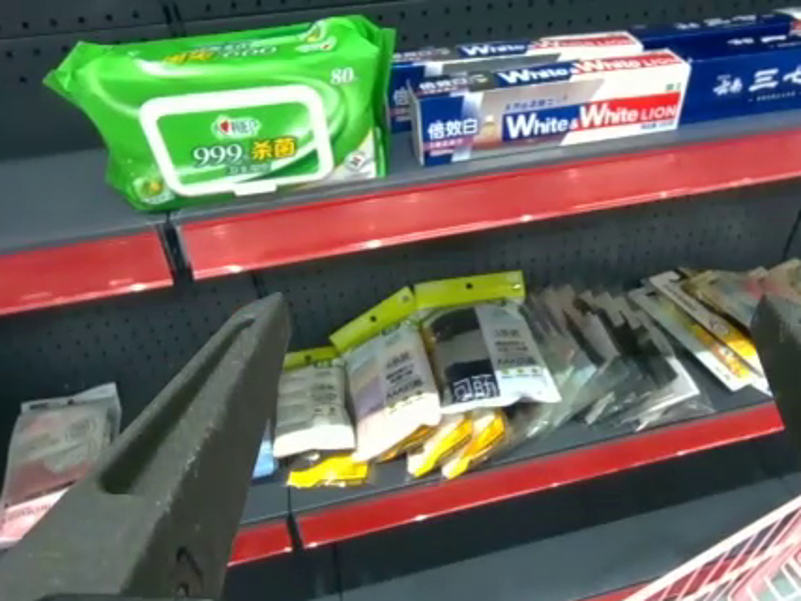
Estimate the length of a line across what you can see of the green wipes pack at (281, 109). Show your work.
Actual size ~ 18.6 cm
Edge pixels: (95, 129), (384, 99)
Size in the image = sqrt((384 - 95)**2 + (129 - 99)**2) = 291 px
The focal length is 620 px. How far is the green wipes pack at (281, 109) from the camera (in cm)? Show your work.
Distance = focal length * actual size / size in the image = 620 * 18.6 / 291 = 39.6 cm
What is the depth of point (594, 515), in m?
1.089
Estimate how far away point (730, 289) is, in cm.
92.6
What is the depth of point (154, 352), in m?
0.849
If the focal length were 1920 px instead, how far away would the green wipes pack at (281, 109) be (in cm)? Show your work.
Distance = focal length * actual size / size in the image = 1920 * 18.6 / 291 = 122.7 cm
